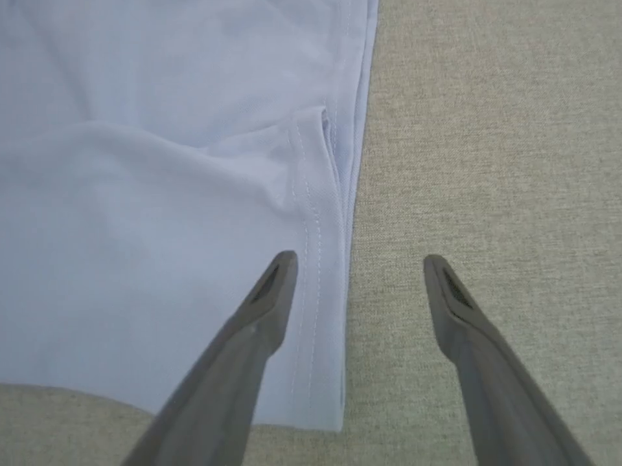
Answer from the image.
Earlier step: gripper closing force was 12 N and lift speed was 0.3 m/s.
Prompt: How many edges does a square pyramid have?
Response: A square pyramid has eight edges.

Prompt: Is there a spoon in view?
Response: No, there isn't.

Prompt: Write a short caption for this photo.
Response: A gripper hovers over a partly folded pale cloth.

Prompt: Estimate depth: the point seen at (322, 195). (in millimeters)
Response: 142

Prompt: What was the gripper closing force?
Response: The gripper closing force was 12 N.

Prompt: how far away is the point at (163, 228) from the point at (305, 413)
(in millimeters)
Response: 104

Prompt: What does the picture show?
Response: A pale bluish cloth lies partly folded on a beige woven surface, with two dark gripper fingers reaching in from the bottom.

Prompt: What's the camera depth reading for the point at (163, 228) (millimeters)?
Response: 159

